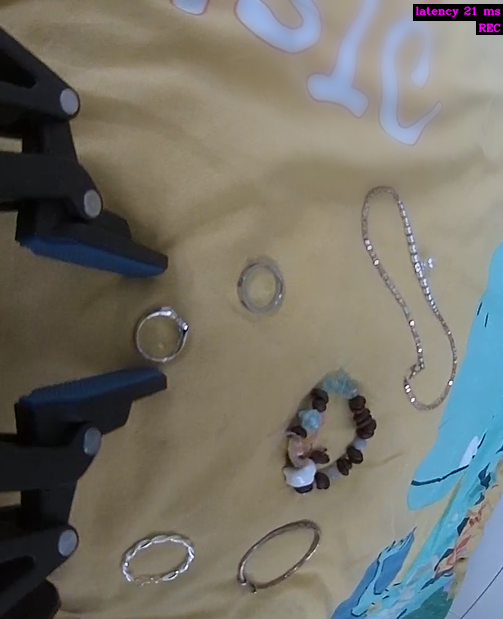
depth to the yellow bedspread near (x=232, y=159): 116 mm.
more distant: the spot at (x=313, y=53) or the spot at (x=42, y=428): The spot at (x=313, y=53).
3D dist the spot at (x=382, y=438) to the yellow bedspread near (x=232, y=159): 192 mm.
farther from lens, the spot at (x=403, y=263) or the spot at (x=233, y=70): The spot at (x=403, y=263).
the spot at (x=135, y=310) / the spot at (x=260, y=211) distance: 59 mm.
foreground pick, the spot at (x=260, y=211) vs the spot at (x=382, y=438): The spot at (x=260, y=211).
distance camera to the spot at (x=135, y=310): 112 mm.
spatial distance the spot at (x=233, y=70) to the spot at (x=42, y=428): 128 mm.
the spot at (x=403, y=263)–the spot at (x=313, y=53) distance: 124 mm.
